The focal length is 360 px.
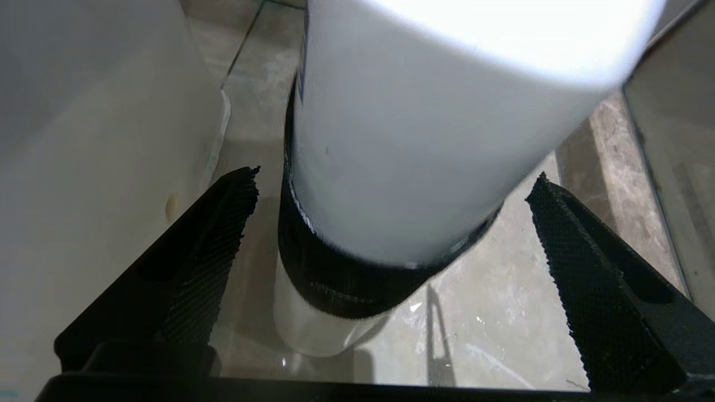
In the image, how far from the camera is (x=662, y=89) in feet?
0.821

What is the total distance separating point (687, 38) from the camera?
0.244m

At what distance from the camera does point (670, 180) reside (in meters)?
0.231

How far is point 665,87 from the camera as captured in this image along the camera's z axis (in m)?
0.248

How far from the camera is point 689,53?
239 mm

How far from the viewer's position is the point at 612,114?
259 millimetres

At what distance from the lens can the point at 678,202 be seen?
0.729ft

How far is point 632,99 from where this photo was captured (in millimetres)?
271
